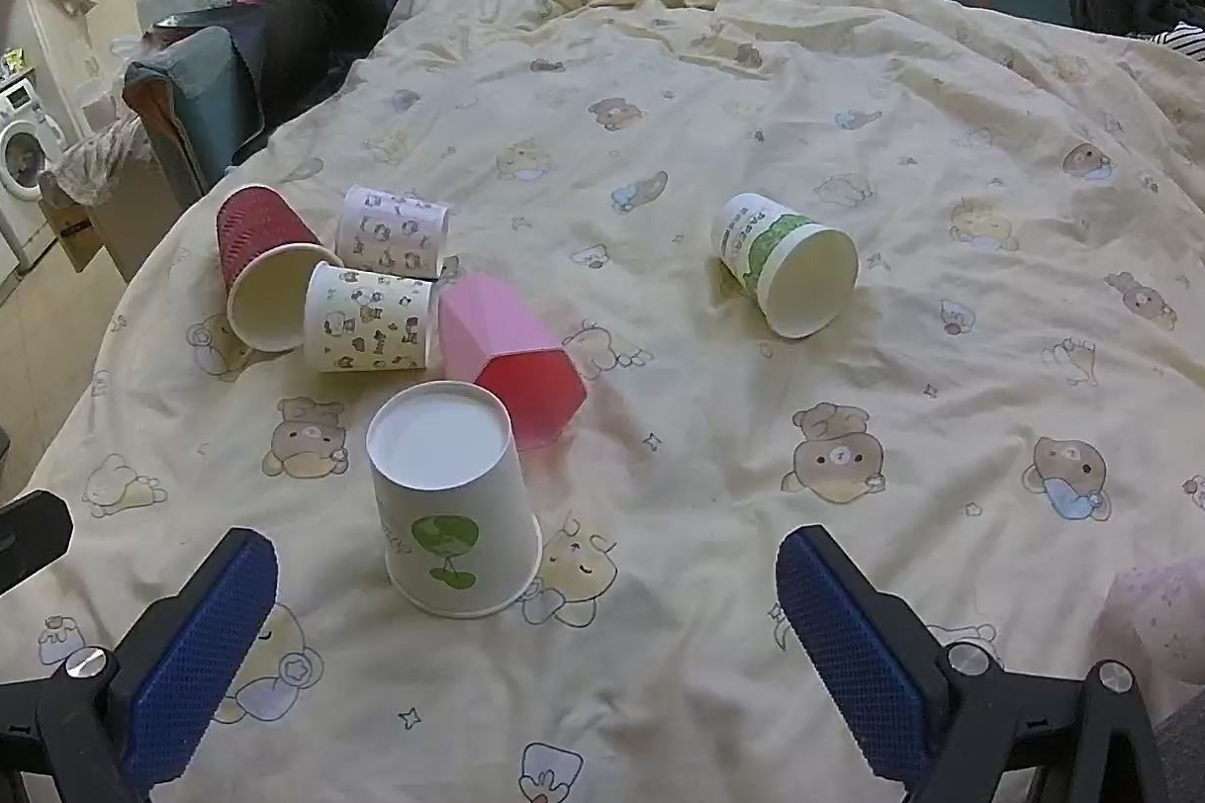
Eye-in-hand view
Does the patterned cup located at [365, 320] have a width smaller than 20 cm?
A: Yes
B: No
Answer:
A
To bring the pink cup located at [498, 347] to the red cup located at [272, 253], should the robot move it toward the left or the right side of the image?
A: left
B: right
Answer:
A
With the gripper camera fixed, should the patterned cup located at [365, 320] be shifted right or left to centre it horizontally?
A: left
B: right
Answer:
B
